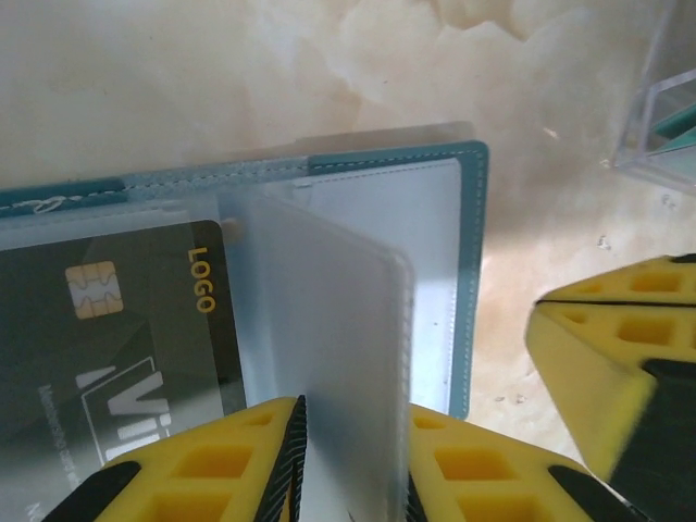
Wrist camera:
Need to know: does aligning with the grey credit card require a leftward move of the jaws? Reply YES or NO.
Answer:
YES.
Vertical offset of the grey credit card w.r.t. gripper axis, end-effector frame. Use mm. Roughly is fine.
Answer:
up by 15
